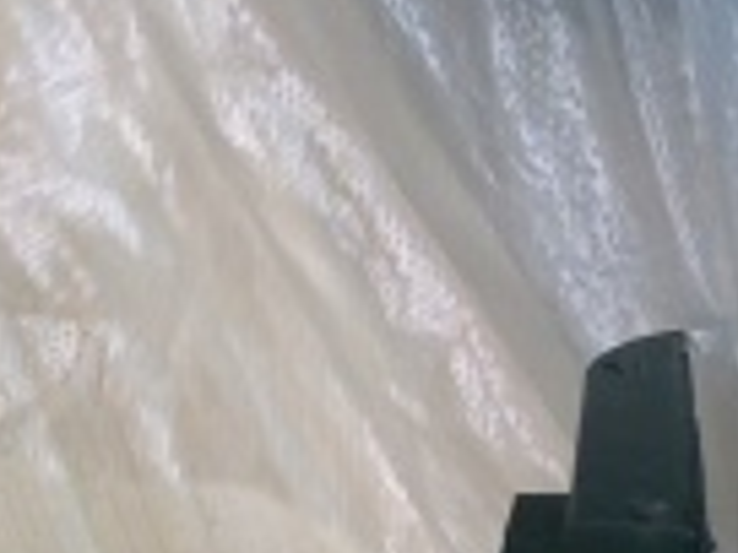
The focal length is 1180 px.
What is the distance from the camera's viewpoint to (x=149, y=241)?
0.617ft

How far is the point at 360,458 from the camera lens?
16.8 centimetres

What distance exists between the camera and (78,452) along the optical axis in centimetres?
18.4

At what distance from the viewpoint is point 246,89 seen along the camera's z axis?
187 mm

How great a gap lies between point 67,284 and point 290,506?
50mm

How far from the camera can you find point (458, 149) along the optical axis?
0.17m

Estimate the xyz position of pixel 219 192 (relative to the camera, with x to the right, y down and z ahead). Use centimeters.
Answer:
(-2.1, -1.2, 18.5)

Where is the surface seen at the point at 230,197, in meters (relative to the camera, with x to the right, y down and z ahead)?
(-0.019, -0.011, 0.184)

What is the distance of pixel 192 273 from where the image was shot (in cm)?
18.4

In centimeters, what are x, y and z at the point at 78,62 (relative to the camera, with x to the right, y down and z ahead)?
(-4.2, -3.2, 19.9)

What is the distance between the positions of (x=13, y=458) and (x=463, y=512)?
0.228 ft

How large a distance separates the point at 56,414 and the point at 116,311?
0.057ft

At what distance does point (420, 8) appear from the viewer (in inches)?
7.12

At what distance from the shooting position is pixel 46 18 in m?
0.20

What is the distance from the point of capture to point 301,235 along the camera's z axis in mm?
179

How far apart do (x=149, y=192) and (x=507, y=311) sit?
5.9 cm
